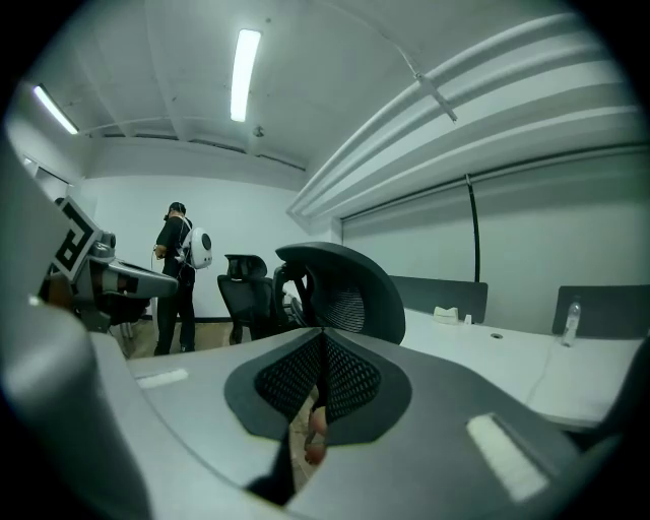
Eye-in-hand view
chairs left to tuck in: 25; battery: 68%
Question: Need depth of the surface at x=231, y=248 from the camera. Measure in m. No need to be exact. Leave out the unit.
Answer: 2.2

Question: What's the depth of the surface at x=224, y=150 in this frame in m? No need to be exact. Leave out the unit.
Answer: 2.3

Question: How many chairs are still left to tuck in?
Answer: There are 25 chairs left to tuck in.

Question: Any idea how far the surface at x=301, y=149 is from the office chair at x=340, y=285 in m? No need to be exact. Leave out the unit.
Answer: 3.2

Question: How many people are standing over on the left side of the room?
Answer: One person is standing there.

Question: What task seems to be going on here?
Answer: Moving or arranging office chairs, perhaps

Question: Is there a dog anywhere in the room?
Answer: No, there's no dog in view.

